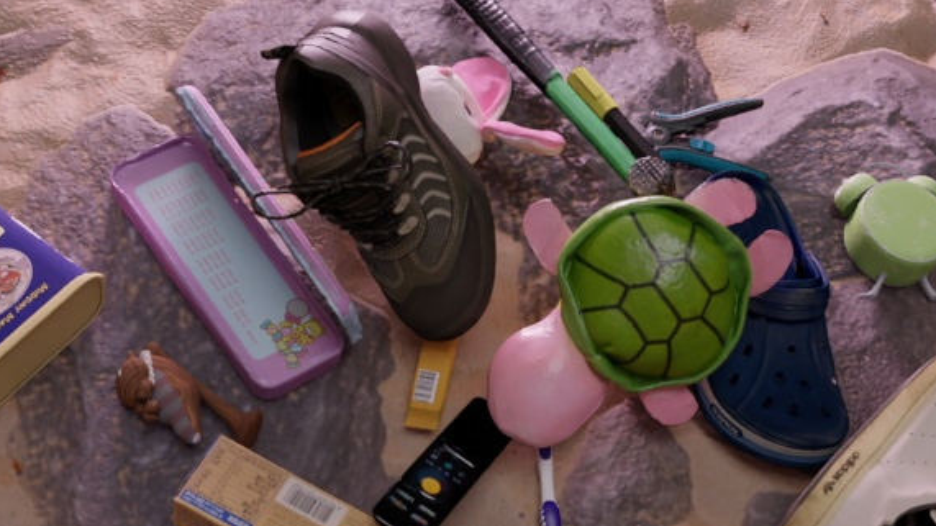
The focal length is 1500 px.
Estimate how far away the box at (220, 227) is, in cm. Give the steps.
Edges: (155, 146), (321, 375)
Actual span parallel to the image plane ≈ 19.6 cm
Span in pixels = sqrt((321 - 155)^2 + (375 - 146)^2) = 283 px
Depth = focal length * actual span / span in pixels = 1500 * 19.6 / 283 = 103.9 cm
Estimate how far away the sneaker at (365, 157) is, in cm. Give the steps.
Edges: (303, 36), (467, 331)
Actual span parallel to the image plane ≈ 22.4 cm
Span in pixels = sqrt((467 - 303)^2 + (331 - 36)^2) = 338 px
Depth = focal length * actual span / span in pixels = 1500 * 22.4 / 338 = 99.4 cm
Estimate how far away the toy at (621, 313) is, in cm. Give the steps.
Edges: (528, 244), (793, 244)
Actual span parallel to the image plane ≈ 18.2 cm
Span in pixels = 793 - 528 = 265 px
Depth = focal length * actual span / span in pixels = 1500 * 18.2 / 265 = 103.0 cm
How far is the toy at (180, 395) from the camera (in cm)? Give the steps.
Edges: (123, 361), (252, 446)
Actual span parallel to the image plane ≈ 10.3 cm
Span in pixels = sqrt((252 - 123)^2 + (446 - 361)^2) = 154 px
Depth = focal length * actual span / span in pixels = 1500 * 10.3 / 154 = 100.3 cm
